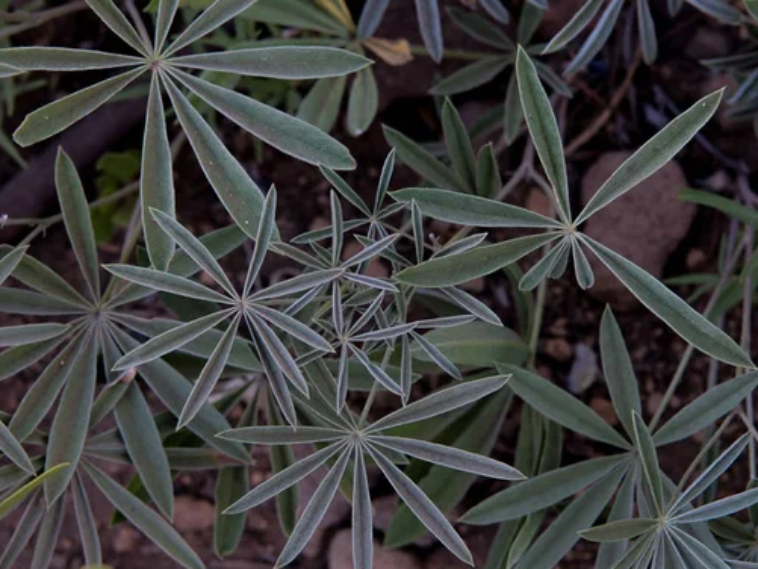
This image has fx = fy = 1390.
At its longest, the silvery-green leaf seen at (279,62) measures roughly 3.9 cm.
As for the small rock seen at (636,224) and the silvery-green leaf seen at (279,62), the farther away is the small rock.
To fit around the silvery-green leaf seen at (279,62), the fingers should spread 0.6 cm.
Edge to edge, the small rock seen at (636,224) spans 2.9 cm.
